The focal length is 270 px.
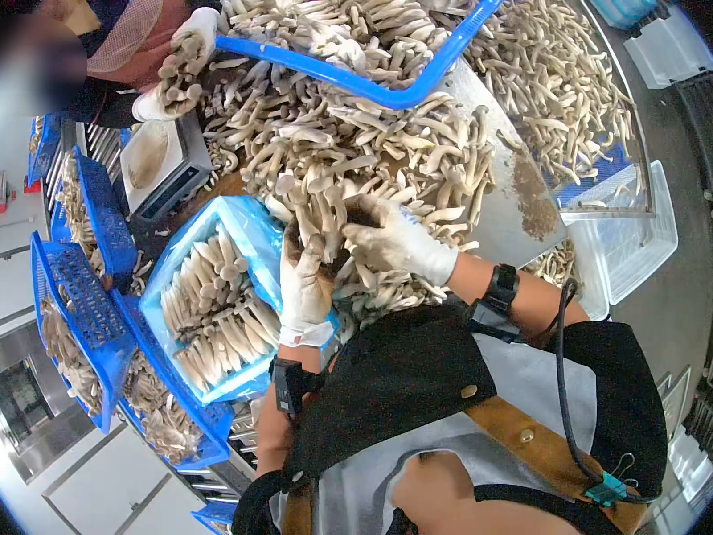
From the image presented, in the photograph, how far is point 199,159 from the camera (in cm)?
52.0

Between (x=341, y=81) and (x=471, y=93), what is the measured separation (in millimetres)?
291

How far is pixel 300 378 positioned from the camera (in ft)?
1.034

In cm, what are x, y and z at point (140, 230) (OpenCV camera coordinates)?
(-66.3, -12.1, 64.6)

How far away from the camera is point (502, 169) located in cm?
46.1

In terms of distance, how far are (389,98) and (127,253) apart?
2.853 ft

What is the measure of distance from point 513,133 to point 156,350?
946 millimetres

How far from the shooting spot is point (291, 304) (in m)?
0.342

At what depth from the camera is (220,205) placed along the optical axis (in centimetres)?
41.9

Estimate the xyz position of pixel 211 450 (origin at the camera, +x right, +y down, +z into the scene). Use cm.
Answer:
(-41.5, 51.8, 56.8)

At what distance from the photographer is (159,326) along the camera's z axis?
52.0 cm

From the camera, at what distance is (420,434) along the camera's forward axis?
20.2 cm

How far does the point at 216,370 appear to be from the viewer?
0.507 meters

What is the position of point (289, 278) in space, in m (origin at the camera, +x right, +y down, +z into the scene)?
(-0.086, 0.014, 0.346)

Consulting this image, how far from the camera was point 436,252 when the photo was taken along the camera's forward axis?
12.10 inches
